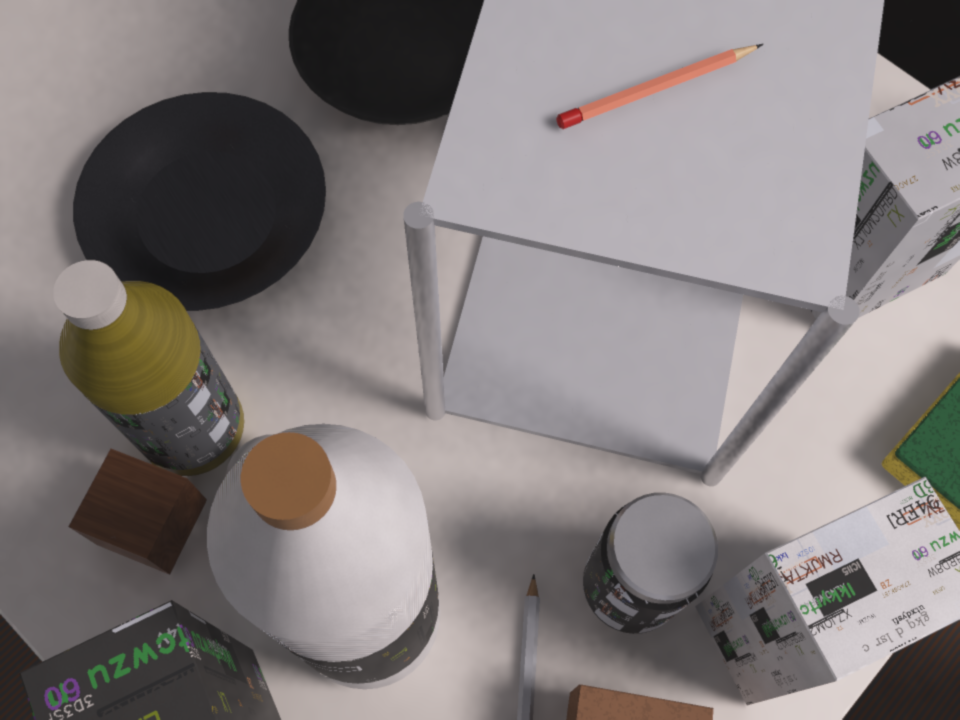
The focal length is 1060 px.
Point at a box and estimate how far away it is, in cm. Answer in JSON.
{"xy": [839, 596], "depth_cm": 48.4}
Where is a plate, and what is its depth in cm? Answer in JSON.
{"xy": [201, 198], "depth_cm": 74.0}
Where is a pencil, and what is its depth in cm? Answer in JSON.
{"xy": [652, 86], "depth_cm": 46.8}
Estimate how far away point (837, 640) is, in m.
0.477
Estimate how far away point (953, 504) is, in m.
0.643
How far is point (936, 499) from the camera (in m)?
0.501
